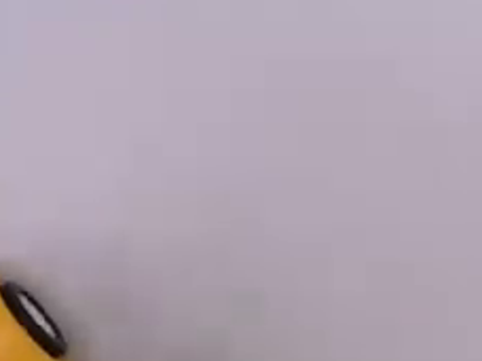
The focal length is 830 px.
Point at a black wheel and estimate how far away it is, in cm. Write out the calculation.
Position in the image: (36, 324)
Opposite edges: (4, 283), (64, 355)
Span in pixels = sqrt((64 - 4)^2 + (355 - 283)^2) = 94 px
Real span: about 2.5 cm
Depth = focal length * real span / span in pixels = 830 * 2.5 / 94 = 22.1 cm
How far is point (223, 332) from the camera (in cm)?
24.9
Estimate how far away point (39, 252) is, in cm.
24.2
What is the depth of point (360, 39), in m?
0.258
